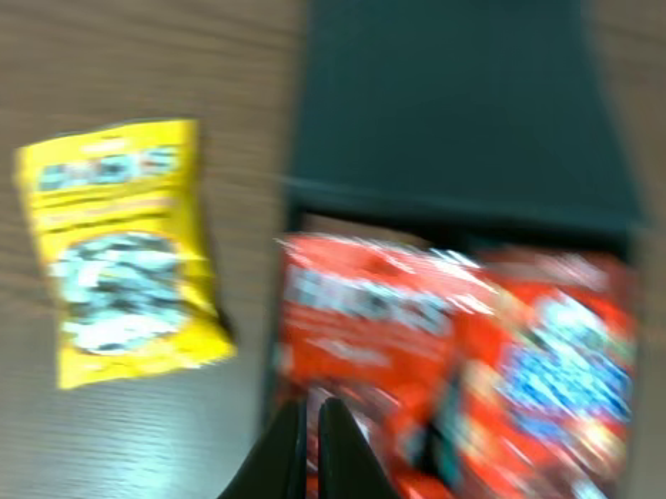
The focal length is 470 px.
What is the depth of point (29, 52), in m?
0.319
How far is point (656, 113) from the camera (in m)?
0.332
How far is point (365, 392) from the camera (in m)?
0.248
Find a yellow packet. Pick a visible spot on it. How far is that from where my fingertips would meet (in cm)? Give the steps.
Where the fingertips would meet: pixel (305, 421), depth ≈ 9.5 cm
Yellow packet: pixel (104, 180), depth ≈ 29.6 cm
Ahead = object depth − fingertip depth = 29.6 − 9.5 = 20.1 cm
Right of the fingertips ≈ -13.0 cm
Down from the fingertips ≈ -8.3 cm
Total distance = √(ahead² + right² + down²) = √(20.1² + (-13.0)² + (-8.3)²) = 25.3 cm
